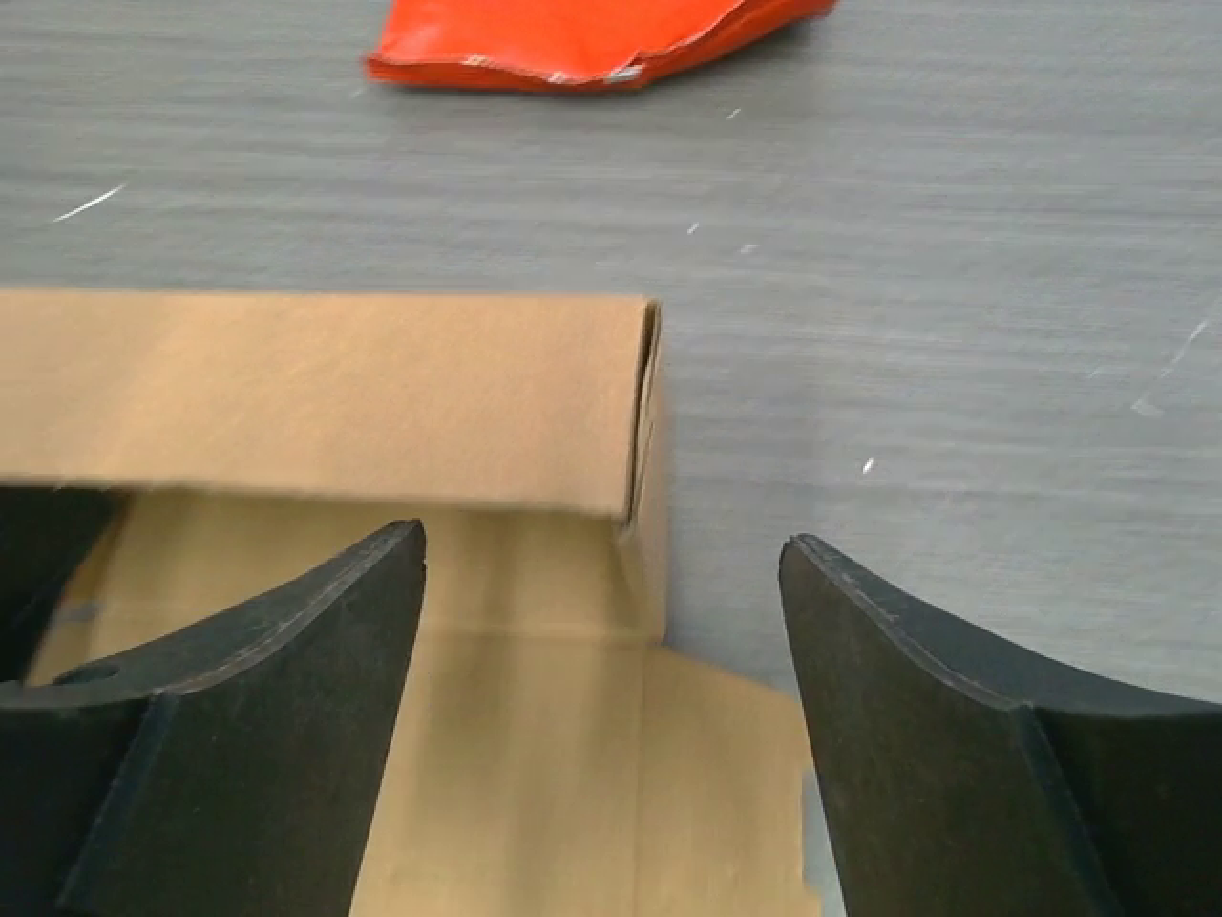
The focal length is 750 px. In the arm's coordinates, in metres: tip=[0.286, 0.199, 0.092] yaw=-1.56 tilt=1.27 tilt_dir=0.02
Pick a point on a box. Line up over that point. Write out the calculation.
Box: pixel (579, 772)
Where the gripper would land: (600, 548)
Gap right in the picture ≈ -0.012 m
Gap up in the picture ≈ -0.042 m
Picture right, in the arm's axes = (cos(yaw), sin(yaw)) = (cos(-1.56), sin(-1.56)) = (0.011, -1.000)
Picture up, in the arm's axes = (-sin(yaw), cos(yaw)) = (1.000, 0.011)
Move = gap right × picture right + gap up × picture up = -0.012 × (0.011, -1.000) + (-0.042) × (1.000, 0.011) = (-0.042, 0.012) m
New position = tip + move = (0.286, 0.199) + (-0.042, 0.012) = (0.244, 0.211) m
Distance to move = √((-0.042)² + 0.012²) = 0.044 m
Already lined up (within 0.02 m)? 0.044 ≥ 0.02, so no
